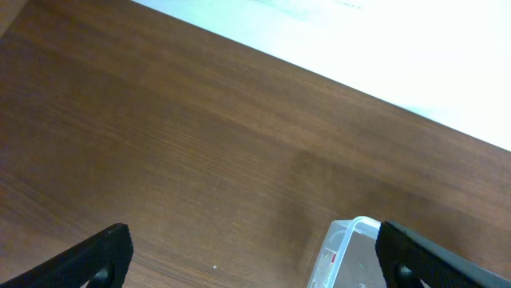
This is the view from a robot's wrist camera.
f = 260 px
How far are the fingers' ends from the container at column 343, row 248? Use cm. Round it.
28
